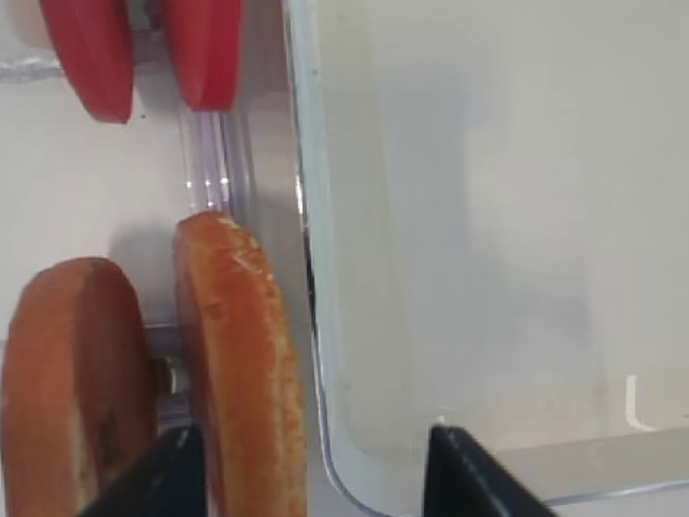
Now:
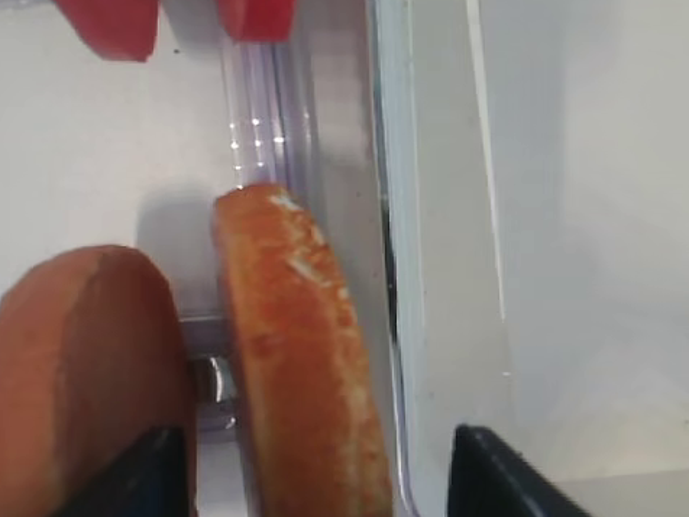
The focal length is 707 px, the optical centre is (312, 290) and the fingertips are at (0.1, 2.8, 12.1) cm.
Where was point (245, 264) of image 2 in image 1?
[201, 260]
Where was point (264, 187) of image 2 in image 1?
[214, 213]
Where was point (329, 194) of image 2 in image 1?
[263, 226]
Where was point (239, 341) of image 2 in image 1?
[198, 308]
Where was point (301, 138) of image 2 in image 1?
[242, 183]
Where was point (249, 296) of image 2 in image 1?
[205, 279]
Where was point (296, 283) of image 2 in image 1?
[238, 271]
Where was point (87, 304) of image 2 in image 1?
[87, 292]
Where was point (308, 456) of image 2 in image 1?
[246, 381]
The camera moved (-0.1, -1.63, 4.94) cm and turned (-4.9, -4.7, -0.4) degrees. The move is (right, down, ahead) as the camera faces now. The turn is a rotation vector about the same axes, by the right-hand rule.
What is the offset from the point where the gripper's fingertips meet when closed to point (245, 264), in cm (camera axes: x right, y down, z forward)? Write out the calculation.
Match in image 1: (201, 260)
Lens distortion: small
With the camera's turn undone = (201, 260) rotated by (4.9, 4.7, 0.4) degrees = (260, 199)
Shift in y = 199 - 264 = -65 px
Pixels from centre = 199 - 290 = -91 px
Depth = (focal length * move down - pixels from centre * move ahead) / shift = (707 * (-1.63) - (-91) * 4.94) / (-65) = (-1152.41 - (-449.54)) / (-65) = -702.87 / (-65) = 10.8 cm
Right of the camera = (x - centre x) * depth / focal length = (245 - 312) * 10.8 / 707 = -1.0 cm
Down from the camera = (y - centre y) * depth / focal length = (264 - 290) * 10.8 / 707 = -0.4 cm
Offset = (right, down, depth) - fingertips = (-1.0, -0.4, 10.8) - (0.1, 2.8, 12.1) = (-1.1, -3.2, -1.3) cm
Between the fingers? no
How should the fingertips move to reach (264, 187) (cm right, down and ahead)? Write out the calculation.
Match in image 1: (214, 213)
Lens distortion: small
With the camera's turn undone = (214, 213) rotated by (4.9, 4.7, 0.4) degrees = (272, 151)
Shift in y = 151 - 187 = -36 px
Pixels from centre = 151 - 290 = -139 px
Depth = (focal length * move down - pixels from centre * move ahead) / shift = (707 * (-1.63) - (-139) * 4.94) / (-36) = (-1152.41 - (-686.66)) / (-36) = -465.75 / (-36) = 12.9 cm
Right of the camera = (x - centre x) * depth / focal length = (264 - 312) * 12.9 / 707 = -0.9 cm
Down from the camera = (y - centre y) * depth / focal length = (187 - 290) * 12.9 / 707 = -1.9 cm
Offset = (right, down, depth) - fingertips = (-0.9, -1.9, 12.9) - (0.1, 2.8, 12.1) = (-1.0, -4.7, 0.8) cm
Between the fingers? no
